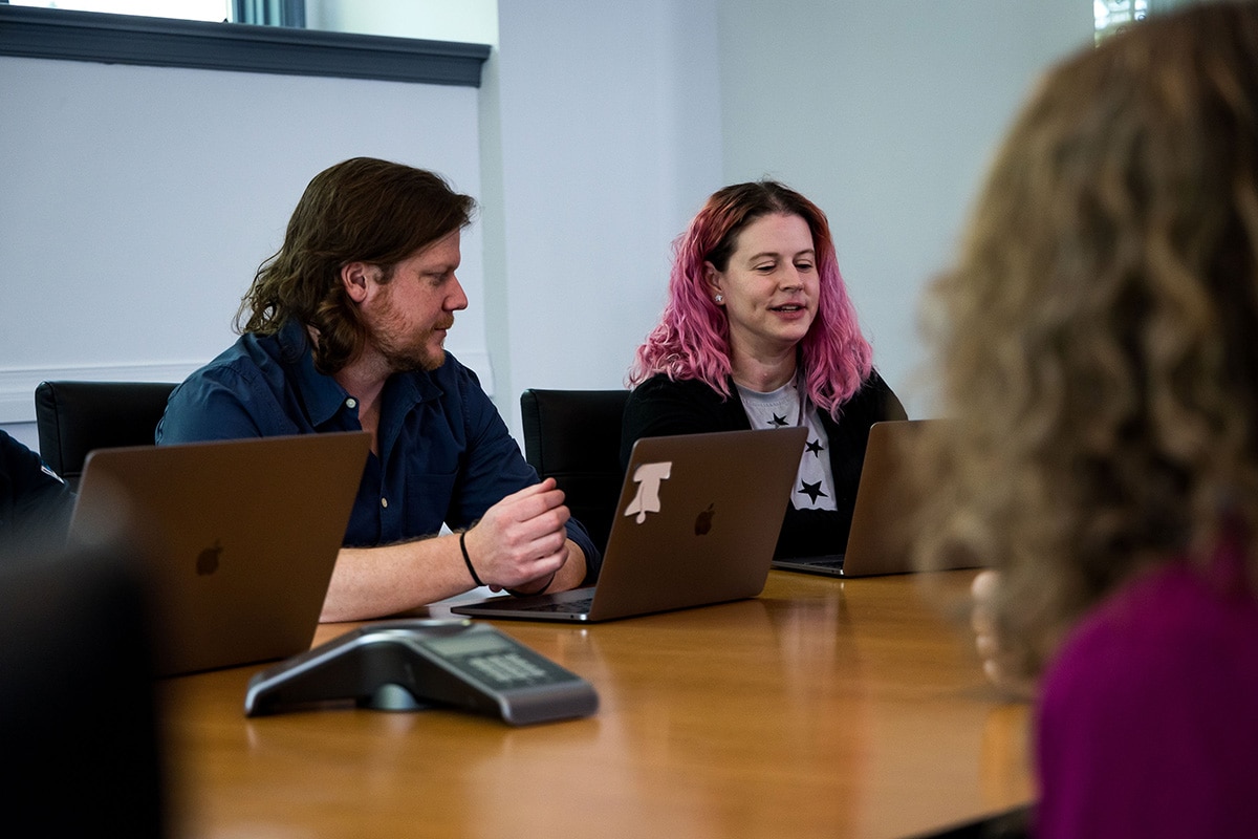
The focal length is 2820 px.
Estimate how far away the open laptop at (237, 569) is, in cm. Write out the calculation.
Edges: (70, 524), (348, 524)
Real size parallel to the image plane ~ 28.0 cm
Size in the image = 348 - 70 = 278 px
Depth = focal length * real size / size in the image = 2820 * 28.0 / 278 = 284.0 cm
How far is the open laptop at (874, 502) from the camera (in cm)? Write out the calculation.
Edges: (773, 562), (976, 562)
Real size parallel to the image plane ~ 24.3 cm
Size in the image = 976 - 773 = 203 px
Depth = focal length * real size / size in the image = 2820 * 24.3 / 203 = 337.6 cm
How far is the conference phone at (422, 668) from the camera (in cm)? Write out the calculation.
Edges: (248, 683), (598, 696)
Real size parallel to the image plane ~ 32.9 cm
Size in the image = sqrt((598 - 248)**2 + (696 - 683)**2) = 350 px
Depth = focal length * real size / size in the image = 2820 * 32.9 / 350 = 265.1 cm
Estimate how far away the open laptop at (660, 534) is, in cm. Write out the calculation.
Edges: (451, 610), (765, 583)
Real size parallel to the image plane ~ 35.3 cm
Size in the image = sqrt((765 - 451)**2 + (610 - 583)**2) = 315 px
Depth = focal length * real size / size in the image = 2820 * 35.3 / 315 = 316.0 cm
